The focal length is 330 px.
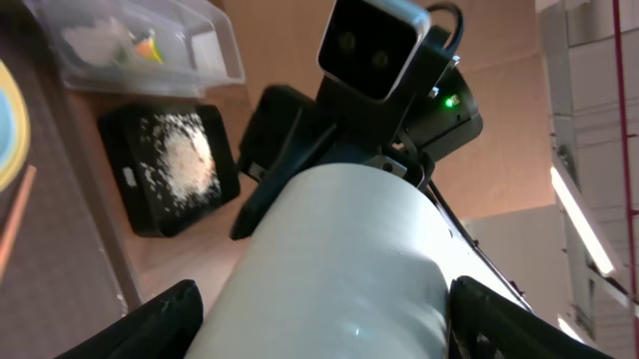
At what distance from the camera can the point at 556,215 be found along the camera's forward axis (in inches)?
120.87

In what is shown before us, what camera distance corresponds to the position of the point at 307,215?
0.095 meters

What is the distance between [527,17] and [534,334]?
937 millimetres

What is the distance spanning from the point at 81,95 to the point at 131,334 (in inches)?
16.84

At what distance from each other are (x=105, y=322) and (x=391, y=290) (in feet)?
1.321

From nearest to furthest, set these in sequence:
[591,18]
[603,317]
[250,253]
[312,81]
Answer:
[250,253]
[312,81]
[591,18]
[603,317]

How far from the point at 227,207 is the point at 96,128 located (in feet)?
1.052

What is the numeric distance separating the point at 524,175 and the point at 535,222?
276.7 cm

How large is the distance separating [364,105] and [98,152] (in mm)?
367

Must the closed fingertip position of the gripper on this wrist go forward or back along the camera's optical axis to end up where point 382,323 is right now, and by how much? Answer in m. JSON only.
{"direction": "back", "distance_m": 0.023}

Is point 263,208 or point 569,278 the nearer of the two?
point 263,208

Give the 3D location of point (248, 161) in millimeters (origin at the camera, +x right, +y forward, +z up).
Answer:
(-46, 201, 12)

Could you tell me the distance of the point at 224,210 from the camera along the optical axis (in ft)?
2.191

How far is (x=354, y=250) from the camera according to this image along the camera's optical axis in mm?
84

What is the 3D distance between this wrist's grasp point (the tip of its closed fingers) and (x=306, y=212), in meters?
0.024

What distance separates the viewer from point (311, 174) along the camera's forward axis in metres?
0.116

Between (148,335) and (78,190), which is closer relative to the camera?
(148,335)

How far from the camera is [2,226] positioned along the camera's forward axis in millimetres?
282

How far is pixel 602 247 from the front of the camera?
2.546 meters

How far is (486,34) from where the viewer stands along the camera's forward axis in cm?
79.0

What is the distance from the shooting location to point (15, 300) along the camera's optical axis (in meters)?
0.281

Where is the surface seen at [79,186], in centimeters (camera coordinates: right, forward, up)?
(-27.1, 35.9, -0.8)

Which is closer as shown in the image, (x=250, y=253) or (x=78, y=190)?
(x=250, y=253)

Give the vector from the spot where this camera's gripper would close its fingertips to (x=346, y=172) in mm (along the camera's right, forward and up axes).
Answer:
(10, 16, 36)

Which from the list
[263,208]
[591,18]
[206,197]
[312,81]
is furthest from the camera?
[591,18]

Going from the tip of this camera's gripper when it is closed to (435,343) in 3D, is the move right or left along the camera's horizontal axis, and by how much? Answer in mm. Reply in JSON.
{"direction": "right", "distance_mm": 28}

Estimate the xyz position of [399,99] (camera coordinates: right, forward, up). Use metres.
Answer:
(0.042, 0.175, 0.044)
